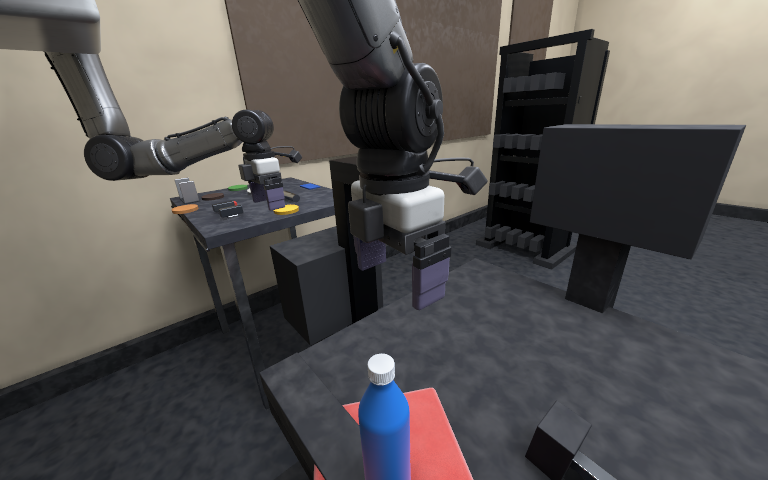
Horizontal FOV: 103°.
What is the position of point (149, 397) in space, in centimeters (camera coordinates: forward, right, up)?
(134.5, -102.4, -68.8)

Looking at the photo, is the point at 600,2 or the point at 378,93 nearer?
the point at 378,93

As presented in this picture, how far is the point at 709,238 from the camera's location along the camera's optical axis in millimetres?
2598

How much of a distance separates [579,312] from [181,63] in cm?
184.7

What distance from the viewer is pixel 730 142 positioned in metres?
0.584

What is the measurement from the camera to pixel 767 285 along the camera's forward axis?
1.927 meters

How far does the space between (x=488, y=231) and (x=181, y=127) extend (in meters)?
2.178

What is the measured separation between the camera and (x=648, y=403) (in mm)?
602

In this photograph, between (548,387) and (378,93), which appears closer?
(378,93)

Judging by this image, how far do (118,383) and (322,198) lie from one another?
1.288 metres

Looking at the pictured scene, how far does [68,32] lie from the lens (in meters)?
0.482

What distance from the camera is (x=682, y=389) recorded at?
2.061 feet

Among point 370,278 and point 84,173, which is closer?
point 370,278

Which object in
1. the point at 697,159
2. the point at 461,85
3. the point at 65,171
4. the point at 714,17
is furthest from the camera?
the point at 714,17

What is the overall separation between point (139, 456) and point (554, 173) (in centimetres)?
167.5

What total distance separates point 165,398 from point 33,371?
0.591 m

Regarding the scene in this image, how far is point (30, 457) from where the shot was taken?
112.3 cm

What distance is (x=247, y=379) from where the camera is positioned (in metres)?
1.414

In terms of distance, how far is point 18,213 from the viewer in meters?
1.192

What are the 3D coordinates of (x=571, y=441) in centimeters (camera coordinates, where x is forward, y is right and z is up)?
(45.7, 27.8, -29.9)

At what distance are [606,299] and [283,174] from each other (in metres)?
1.651

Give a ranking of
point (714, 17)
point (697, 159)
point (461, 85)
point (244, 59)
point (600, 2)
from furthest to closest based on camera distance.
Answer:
point (600, 2)
point (714, 17)
point (461, 85)
point (244, 59)
point (697, 159)

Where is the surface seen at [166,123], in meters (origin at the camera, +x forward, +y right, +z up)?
(1.410, -0.996, 0.533)
